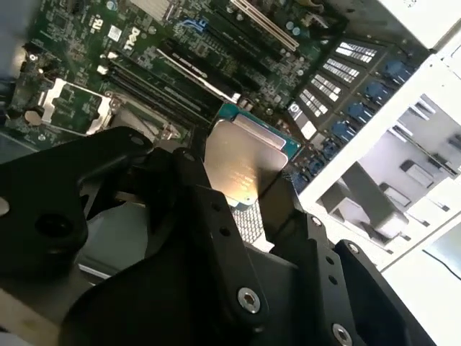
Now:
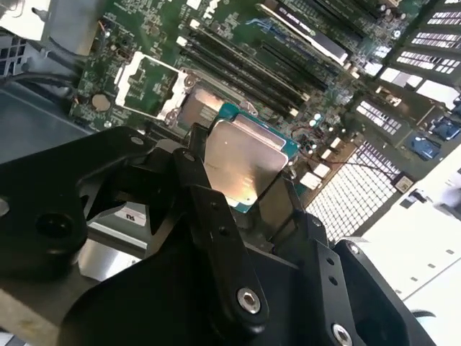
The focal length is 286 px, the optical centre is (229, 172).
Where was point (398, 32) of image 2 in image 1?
[301, 71]
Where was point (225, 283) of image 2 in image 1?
on the gripper
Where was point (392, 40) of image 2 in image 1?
[297, 77]
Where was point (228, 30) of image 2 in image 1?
[148, 61]
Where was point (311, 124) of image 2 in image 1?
hidden
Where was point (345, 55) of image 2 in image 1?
[237, 94]
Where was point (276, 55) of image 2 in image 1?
[191, 86]
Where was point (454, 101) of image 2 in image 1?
[321, 144]
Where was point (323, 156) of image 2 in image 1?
hidden
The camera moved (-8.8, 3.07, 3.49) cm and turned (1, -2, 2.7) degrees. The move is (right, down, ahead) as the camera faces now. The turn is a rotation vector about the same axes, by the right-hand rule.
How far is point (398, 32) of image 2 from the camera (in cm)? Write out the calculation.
Same point in image 1: (301, 71)
Lens distortion: small
With the camera's turn undone = (301, 71) rotated by (-1, 2, -2.7) degrees = (306, 72)
Shift in x = 306 − 398 = -92 px
Pixels from centre = 306 − 229 = 77 px
Depth = (focal length × move right − pixels from centre × move ahead) / shift = (286 × (-8.8) − 77 × 3.49) / (-92) = (-2516.8 − 268.73) / (-92) = -2785.53 / (-92) = 30.3 cm
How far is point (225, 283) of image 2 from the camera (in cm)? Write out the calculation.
Same point in image 1: it moves with the camera, so can't triangulate
Depth by eye ≈ 6.3 cm
